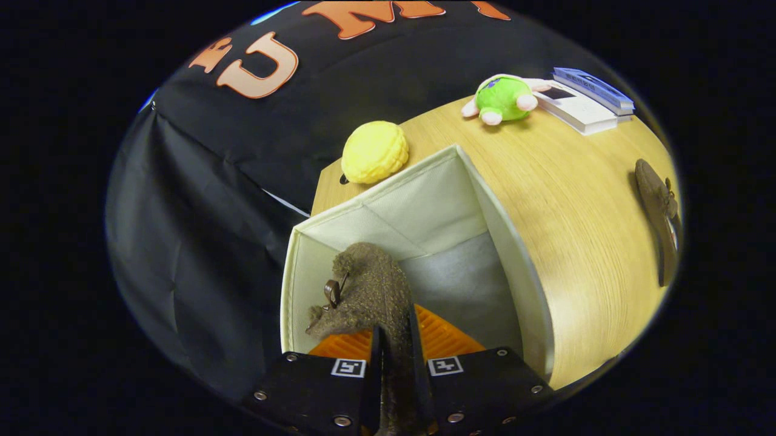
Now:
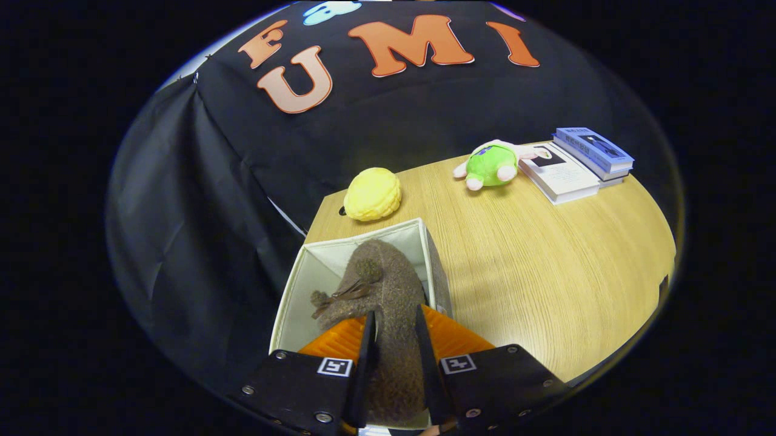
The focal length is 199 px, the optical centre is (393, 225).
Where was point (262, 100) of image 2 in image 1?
[227, 95]
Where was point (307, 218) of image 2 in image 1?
[308, 199]
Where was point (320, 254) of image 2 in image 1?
[318, 232]
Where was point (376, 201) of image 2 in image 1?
[380, 155]
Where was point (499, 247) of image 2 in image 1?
[547, 184]
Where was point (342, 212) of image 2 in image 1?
[343, 180]
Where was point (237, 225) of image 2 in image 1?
[238, 227]
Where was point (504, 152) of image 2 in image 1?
[516, 82]
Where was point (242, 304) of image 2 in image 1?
[266, 310]
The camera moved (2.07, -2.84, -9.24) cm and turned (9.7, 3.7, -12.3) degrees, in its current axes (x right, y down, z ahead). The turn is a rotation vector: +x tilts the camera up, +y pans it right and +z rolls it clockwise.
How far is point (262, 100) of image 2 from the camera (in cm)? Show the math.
Same point in image 1: (227, 95)
Lens distortion: too large to triangulate
Depth ≈ 50.9 cm
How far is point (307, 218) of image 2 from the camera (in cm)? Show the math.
Same point in image 1: (308, 199)
Lens distortion: small
Corrected for the turn = (308, 199) rotated by (-9.7, -3.7, 12.3) degrees = (298, 213)
Shift in x = 298 - 307 = -9 px, too small to triangulate
Depth ≈ 99.2 cm
